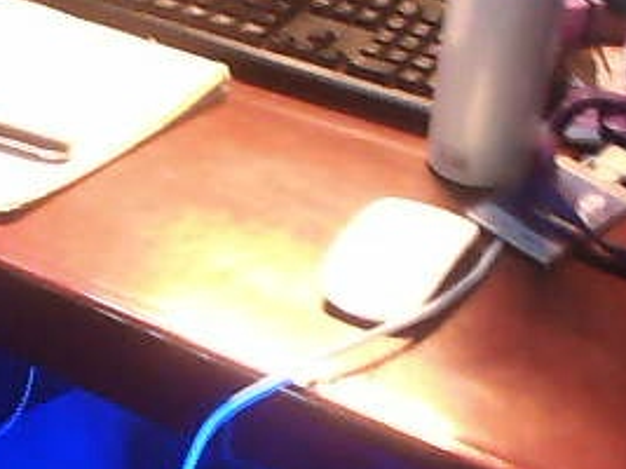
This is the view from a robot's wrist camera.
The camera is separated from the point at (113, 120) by 67 cm.
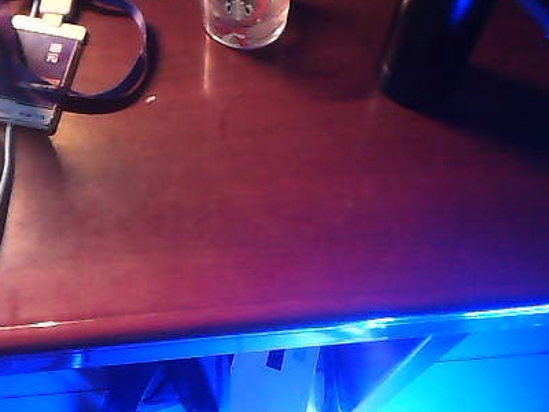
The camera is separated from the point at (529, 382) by 131 cm.
